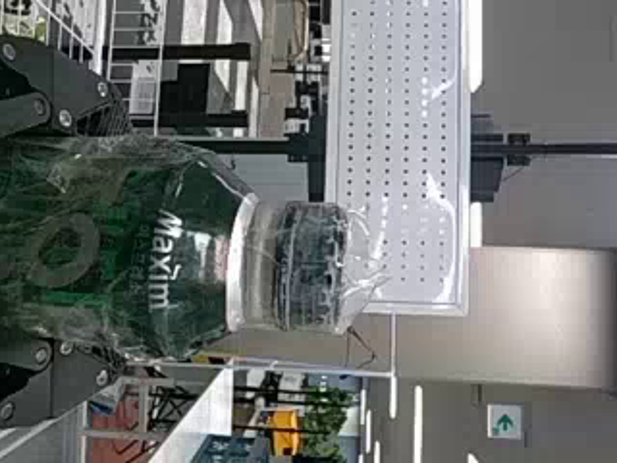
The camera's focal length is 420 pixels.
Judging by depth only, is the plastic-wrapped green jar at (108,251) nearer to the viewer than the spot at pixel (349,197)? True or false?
true

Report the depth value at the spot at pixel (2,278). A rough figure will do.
I'd estimate 10 cm.

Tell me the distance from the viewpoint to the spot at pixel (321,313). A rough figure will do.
The spot at pixel (321,313) sits about 11 cm away.

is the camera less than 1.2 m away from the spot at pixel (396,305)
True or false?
true

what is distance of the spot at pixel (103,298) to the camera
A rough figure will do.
Roughly 10 cm from the viewpoint.

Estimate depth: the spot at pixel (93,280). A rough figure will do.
Estimated at 10 cm.

